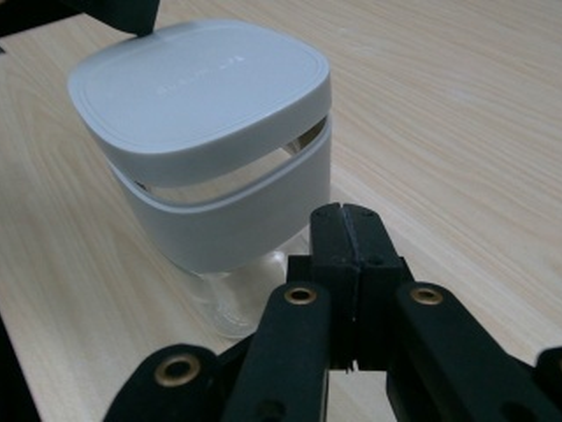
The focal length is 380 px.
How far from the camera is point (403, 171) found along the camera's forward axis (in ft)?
0.836

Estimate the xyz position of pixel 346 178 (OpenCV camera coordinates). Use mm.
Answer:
(45, -22, 253)

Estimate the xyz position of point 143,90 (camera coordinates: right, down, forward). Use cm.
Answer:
(-4.4, -3.8, 12.4)

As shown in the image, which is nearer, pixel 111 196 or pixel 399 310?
pixel 399 310

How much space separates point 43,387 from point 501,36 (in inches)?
17.91

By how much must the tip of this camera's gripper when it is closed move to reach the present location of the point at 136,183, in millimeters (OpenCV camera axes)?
(-60, -17, 5)

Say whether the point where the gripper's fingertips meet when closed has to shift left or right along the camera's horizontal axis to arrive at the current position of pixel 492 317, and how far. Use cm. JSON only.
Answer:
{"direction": "right", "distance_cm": 9.2}

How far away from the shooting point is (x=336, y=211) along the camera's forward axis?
0.119 m

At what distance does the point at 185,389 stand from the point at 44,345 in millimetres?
182

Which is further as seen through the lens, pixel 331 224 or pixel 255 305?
pixel 255 305

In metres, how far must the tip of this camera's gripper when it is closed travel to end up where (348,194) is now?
0.138

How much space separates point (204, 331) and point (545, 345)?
0.552ft

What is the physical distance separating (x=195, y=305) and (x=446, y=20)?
37.9 centimetres

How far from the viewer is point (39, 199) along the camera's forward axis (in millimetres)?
258

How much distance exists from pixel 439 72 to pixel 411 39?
61 mm

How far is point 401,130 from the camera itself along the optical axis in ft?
0.922

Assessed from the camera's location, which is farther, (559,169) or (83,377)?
(559,169)

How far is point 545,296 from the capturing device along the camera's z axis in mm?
192

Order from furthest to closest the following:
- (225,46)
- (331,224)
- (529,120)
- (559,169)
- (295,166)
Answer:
(529,120) → (559,169) → (225,46) → (295,166) → (331,224)

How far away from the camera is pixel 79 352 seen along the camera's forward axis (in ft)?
0.629

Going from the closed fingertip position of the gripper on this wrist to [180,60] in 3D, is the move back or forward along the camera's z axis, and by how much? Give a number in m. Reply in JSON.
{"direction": "forward", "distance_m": 0.025}

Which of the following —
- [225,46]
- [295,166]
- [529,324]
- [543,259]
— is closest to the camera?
[295,166]

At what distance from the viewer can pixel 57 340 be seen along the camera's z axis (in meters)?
0.196

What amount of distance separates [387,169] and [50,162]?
237 millimetres

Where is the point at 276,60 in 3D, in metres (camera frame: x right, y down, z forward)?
(-0.001, -0.051, 0.129)

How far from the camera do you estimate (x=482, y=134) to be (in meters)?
0.273

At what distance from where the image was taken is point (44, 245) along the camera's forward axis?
23.4cm
